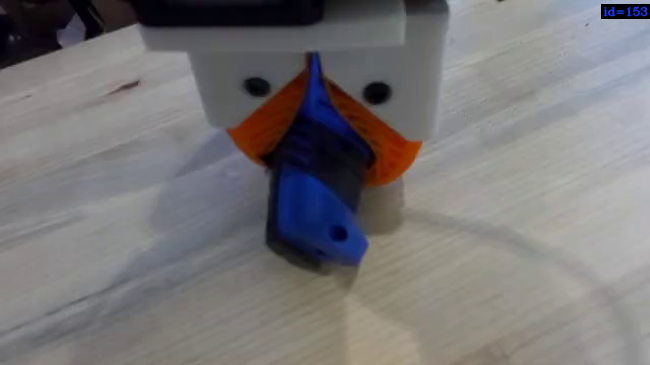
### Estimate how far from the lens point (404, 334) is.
About 15.0 cm.

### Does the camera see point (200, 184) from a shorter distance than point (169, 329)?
no

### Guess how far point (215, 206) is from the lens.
Around 19.6 cm.

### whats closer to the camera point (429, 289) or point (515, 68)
Looks like point (429, 289).

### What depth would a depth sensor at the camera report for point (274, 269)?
Point (274, 269) sits about 17.2 cm away.

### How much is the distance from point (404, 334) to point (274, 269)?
6.3 cm

